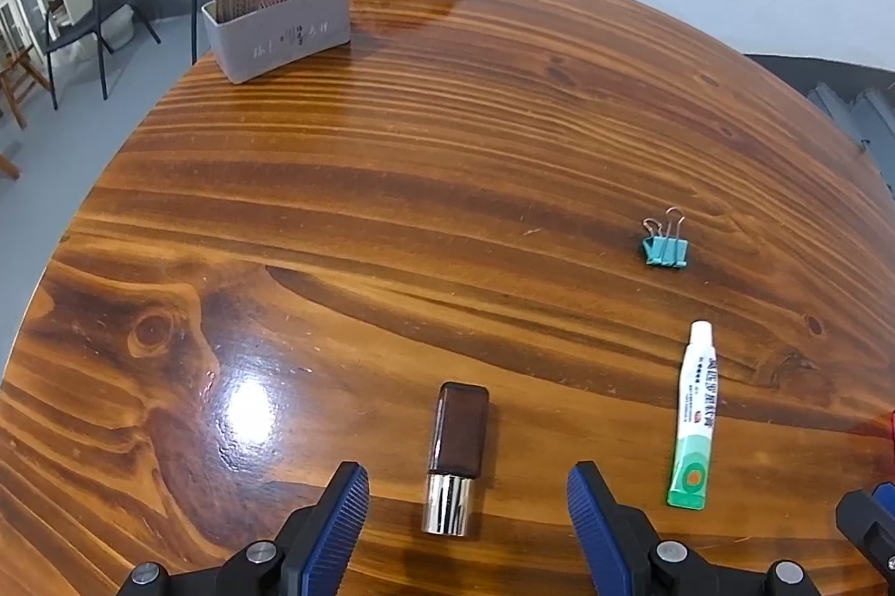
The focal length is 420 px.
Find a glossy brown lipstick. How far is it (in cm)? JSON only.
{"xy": [455, 458], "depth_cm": 15.2}
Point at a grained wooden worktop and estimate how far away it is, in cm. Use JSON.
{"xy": [461, 168], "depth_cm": 22.5}
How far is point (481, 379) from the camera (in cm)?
18.4
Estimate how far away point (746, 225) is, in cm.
25.3
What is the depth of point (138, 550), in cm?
13.4
